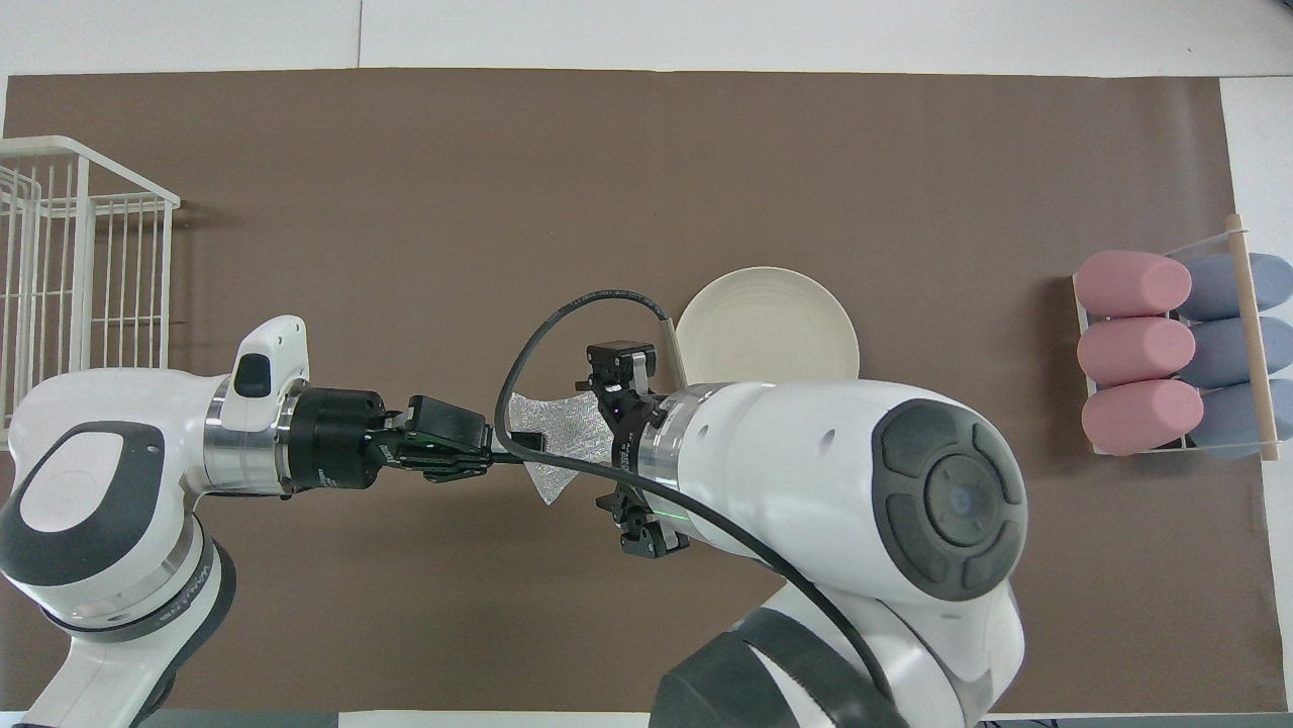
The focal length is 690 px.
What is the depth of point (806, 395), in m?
0.282
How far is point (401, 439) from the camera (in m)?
0.496
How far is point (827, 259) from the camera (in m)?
0.877
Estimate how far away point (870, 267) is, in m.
0.876
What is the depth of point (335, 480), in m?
0.499
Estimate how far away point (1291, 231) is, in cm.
87.4
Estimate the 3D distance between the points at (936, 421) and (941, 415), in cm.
0.4
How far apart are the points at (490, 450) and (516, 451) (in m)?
0.020
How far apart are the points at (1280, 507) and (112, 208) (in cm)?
149.6
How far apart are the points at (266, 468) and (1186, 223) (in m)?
1.060
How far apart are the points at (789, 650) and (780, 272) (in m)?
0.626
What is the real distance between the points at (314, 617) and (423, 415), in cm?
48.7
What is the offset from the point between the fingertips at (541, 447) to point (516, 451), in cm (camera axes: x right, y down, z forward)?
-1.8, 0.2, -1.2
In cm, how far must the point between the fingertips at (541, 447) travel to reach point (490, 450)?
4.1
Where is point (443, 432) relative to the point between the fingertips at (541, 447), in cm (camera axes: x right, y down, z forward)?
-6.1, -1.7, -5.6
